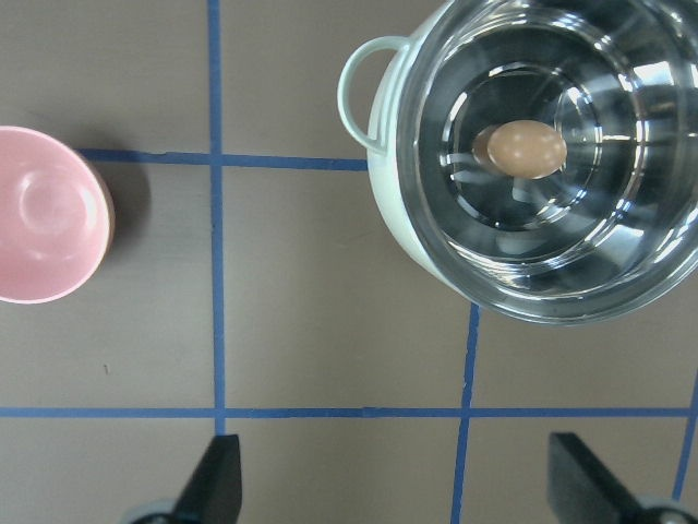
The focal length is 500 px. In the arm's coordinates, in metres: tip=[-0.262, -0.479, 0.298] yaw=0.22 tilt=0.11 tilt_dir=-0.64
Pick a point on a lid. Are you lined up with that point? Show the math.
Lid: pixel (578, 245)
Spot straight below the gripper: (342, 266)
Offset right in the picture ~ 0.182 m
Offset up in the picture ~ 0.026 m
Picture right, in the arm's axes = (cos(yaw), sin(yaw)) = (cos(0.22), sin(0.22)) = (0.976, 0.218)
Picture up, in the arm's axes = (-sin(yaw), cos(yaw)) = (-0.218, 0.976)
Move = offset right * picture right + offset up * picture up = 0.182 * (0.976, 0.218) + 0.026 * (-0.218, 0.976) = (0.172, 0.065) m
Target = tip + move = (-0.262, -0.479) + (0.172, 0.065) = (-0.090, -0.414) m
Distance to move = sqrt(0.172**2 + 0.065**2) = 0.184 m
Lined up (within 0.02 m)? 0.184 >= 0.02, so no
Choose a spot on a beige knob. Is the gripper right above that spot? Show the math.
Beige knob: pixel (525, 147)
Spot straight below the gripper: (342, 266)
Offset right in the picture ~ 0.125 m
Offset up in the picture ~ 0.100 m
Picture right, in the arm's axes = (cos(yaw), sin(yaw)) = (cos(0.22), sin(0.22)) = (0.976, 0.218)
Picture up, in the arm's axes = (-sin(yaw), cos(yaw)) = (-0.218, 0.976)
Move = offset right * picture right + offset up * picture up = 0.125 * (0.976, 0.218) + 0.100 * (-0.218, 0.976) = (0.100, 0.125) m
Target = tip + move = (-0.262, -0.479) + (0.100, 0.125) = (-0.162, -0.354) m
Distance to move = sqrt(0.100**2 + 0.125**2) = 0.160 m
Lined up (within 0.02 m)? 0.160 >= 0.02, so no
